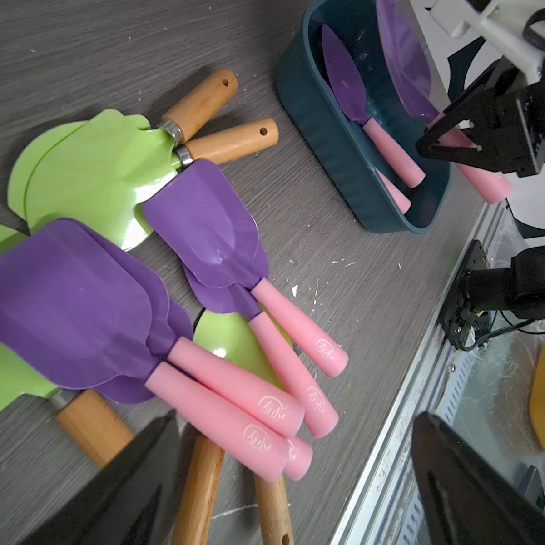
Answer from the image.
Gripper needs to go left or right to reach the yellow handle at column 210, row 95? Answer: Left.
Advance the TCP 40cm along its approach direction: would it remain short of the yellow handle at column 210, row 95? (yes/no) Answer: No.
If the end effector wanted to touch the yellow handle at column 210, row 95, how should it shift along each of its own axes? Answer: 6.3cm left; 8.9cm up; 21.0cm forward.
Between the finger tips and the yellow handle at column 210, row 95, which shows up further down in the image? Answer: The finger tips.
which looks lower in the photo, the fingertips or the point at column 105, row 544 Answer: The point at column 105, row 544.
